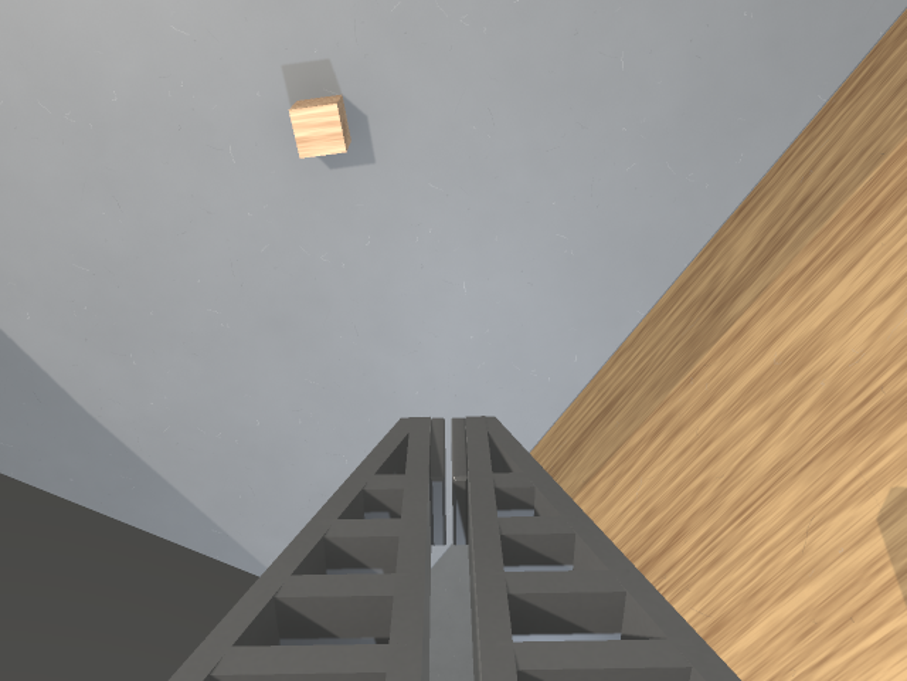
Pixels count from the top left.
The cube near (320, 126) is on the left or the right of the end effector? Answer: Left
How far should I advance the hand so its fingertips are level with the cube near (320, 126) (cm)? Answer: 28.6 cm
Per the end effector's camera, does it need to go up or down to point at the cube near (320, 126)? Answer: Up
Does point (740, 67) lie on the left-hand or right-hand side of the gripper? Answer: Right
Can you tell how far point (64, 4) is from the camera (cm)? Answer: 37.0 cm
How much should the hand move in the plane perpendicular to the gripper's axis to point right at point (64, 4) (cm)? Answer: Left: 19.7 cm, up: 6.9 cm
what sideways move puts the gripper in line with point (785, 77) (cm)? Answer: Right: 19.0 cm
